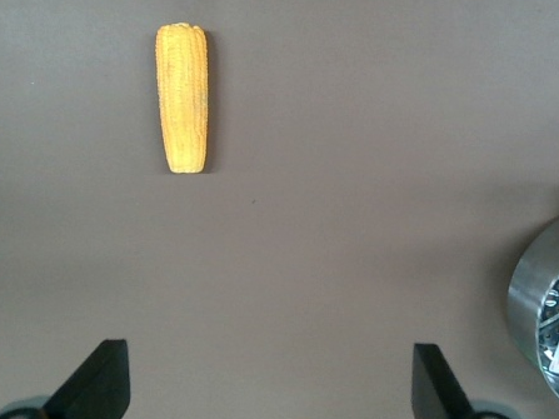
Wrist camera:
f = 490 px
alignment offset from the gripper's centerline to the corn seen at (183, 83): Left: 11.2 centimeters / up: 11.8 centimeters.
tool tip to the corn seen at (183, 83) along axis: 34.5 centimeters.
